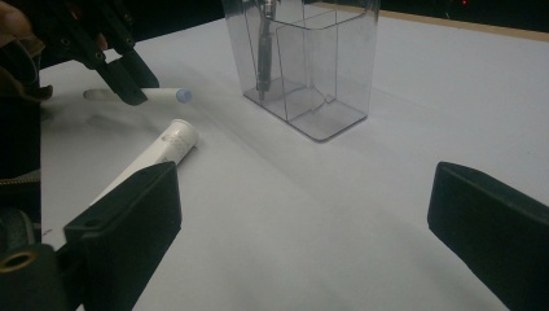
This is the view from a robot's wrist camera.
So how far away from us is the surface at (288, 275) in this picture, in meters? Tell me briefly.
=> Approximately 0.143 meters.
So how far away from us is the surface at (286, 62) in this picture, in meters? Tell me briefly.
=> Approximately 0.207 meters.
So how far away from us is the surface at (254, 178) in this picture, in meters? Tell me briefly.
=> Approximately 0.202 meters.
So how far away from us is the surface at (281, 261) in this picture, in meters? Tell me briefly.
=> Approximately 0.150 meters.
So how far away from us is the surface at (345, 33) in this picture, in meters? Tell me briefly.
=> Approximately 0.180 meters.
So how far away from us is the surface at (342, 197) in this picture, in meters? Tell me briefly.
=> Approximately 0.179 meters.
From the surface at (273, 163), how far is the surface at (286, 62), in meters? Tell me briefly.
=> Around 0.075 meters, point to point.
What's the distance between the surface at (254, 178) and the surface at (345, 33), in meters? Tell me briefly.
=> Close to 0.114 meters.
